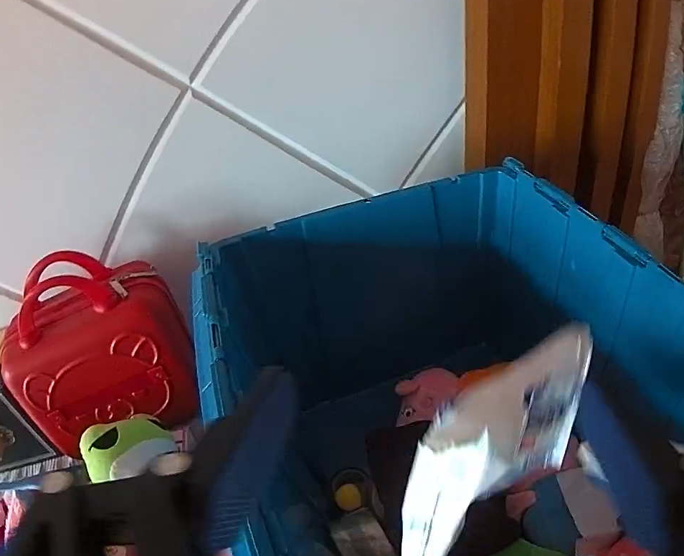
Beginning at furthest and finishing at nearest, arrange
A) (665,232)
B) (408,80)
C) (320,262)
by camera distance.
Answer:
(665,232)
(408,80)
(320,262)

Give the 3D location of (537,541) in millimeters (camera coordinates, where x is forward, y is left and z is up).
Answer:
(360, -183, -274)

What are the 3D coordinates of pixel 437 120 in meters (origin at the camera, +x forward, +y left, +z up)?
(0.749, -0.165, 0.284)

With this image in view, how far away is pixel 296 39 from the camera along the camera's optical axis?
58.3 centimetres

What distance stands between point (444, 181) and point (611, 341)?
0.278m

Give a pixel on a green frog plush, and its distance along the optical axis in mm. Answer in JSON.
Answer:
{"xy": [125, 440], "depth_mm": 455}

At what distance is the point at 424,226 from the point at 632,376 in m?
0.308

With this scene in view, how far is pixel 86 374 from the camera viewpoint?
1.708 feet

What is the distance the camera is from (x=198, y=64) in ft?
1.810

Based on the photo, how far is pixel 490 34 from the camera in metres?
0.564

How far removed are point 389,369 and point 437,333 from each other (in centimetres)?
8.9

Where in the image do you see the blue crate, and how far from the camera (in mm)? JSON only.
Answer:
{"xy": [649, 275], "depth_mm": 336}

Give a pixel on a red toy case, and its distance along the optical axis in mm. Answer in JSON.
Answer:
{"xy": [89, 347], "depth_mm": 511}

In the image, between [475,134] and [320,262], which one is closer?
[320,262]

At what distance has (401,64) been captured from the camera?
66.5cm

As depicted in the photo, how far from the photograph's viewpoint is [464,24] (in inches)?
25.86

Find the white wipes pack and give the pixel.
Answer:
[491, 448]

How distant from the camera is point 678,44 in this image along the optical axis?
0.696m

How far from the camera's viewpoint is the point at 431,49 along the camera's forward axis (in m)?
0.666

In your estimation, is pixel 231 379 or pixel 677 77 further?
pixel 677 77

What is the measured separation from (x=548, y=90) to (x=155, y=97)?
2.045 feet
